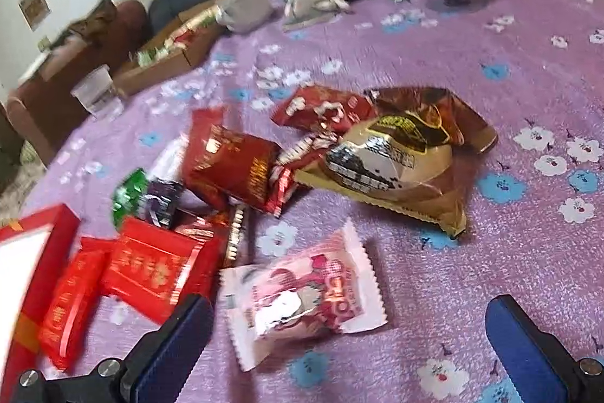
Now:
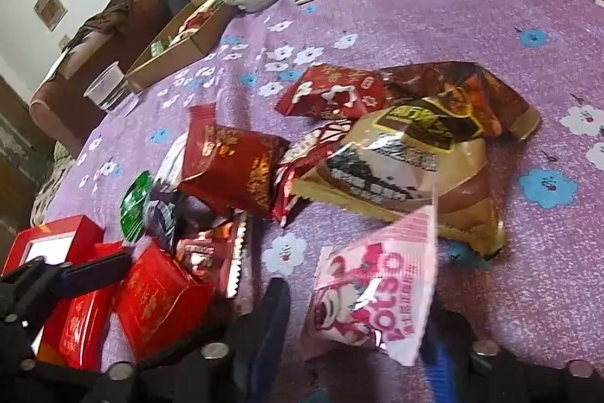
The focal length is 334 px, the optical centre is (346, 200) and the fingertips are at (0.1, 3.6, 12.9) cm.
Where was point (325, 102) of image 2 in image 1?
[316, 116]
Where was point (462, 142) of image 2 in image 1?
[433, 147]
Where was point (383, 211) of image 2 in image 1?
[369, 198]
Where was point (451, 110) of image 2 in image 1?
[426, 122]
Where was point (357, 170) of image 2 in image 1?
[351, 164]
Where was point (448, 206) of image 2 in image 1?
[421, 196]
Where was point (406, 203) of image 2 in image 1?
[389, 191]
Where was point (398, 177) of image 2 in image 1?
[384, 170]
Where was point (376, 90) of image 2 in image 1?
[360, 109]
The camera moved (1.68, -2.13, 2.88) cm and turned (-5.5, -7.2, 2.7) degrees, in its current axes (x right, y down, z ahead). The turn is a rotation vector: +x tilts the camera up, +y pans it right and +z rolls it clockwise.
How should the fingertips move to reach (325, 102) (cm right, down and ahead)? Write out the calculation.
Match in image 1: (316, 116)
Lens distortion: small
Corrected for the turn = (316, 116) rotated by (5.5, 7.2, -2.7) degrees = (353, 82)
Parallax in x = 353 − 325 = 28 px
Pixels from centre = 353 − 346 = 7 px
Depth = (focal length × move right − pixels from centre × move ahead) ÷ parallax = (334 × 1.68 − 7 × 2.88) ÷ 28 = (561.12 − 20.16) ÷ 28 = 540.96 ÷ 28 = 19.3 cm
Right of the camera ≈ -1.3 cm
Down from the camera ≈ -5.9 cm
Offset = (right, down, depth) − fingertips = (-1.3, -5.9, 19.3) − (0.1, 3.6, 12.9) = (-1.4, -9.5, 6.4) cm
Would the fingertips close on that exact spot? no
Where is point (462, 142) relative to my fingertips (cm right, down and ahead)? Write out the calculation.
Match in image 1: (433, 147)
Lens distortion: small
Corrected for the turn = (433, 147) rotated by (5.5, 7.2, -2.7) degrees = (478, 105)
Parallax in y = 105 − 142 = -37 px
Pixels from centre = 105 − 200 = -95 px
Depth = (focal length × move down − pixels from centre × move ahead) ÷ parallax = (334 × (-2.13) − (-95) × 2.88) ÷ (-37) = (-711.42 − (-273.6)) ÷ (-37) = -437.82 ÷ (-37) = 11.8 cm
Right of the camera ≈ 4.3 cm
Down from the camera ≈ -2.2 cm
Offset = (right, down, depth) − fingertips = (4.3, -2.2, 11.8) − (0.1, 3.6, 12.9) = (4.2, -5.8, -1.1) cm
Would the fingertips close on that exact spot? no
